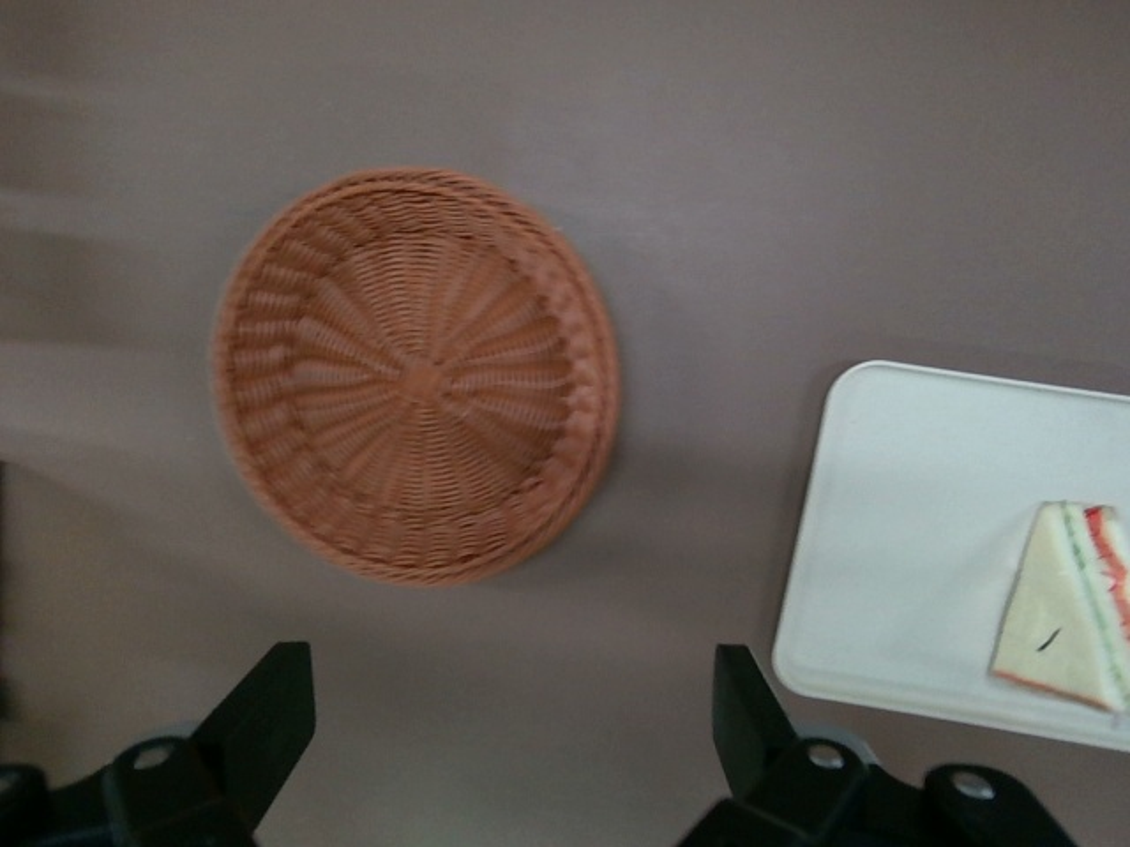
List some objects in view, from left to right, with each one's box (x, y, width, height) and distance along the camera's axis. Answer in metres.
1. brown wicker basket: [214, 169, 406, 417]; 0.518 m
2. white tray: [773, 362, 357, 388]; 0.506 m

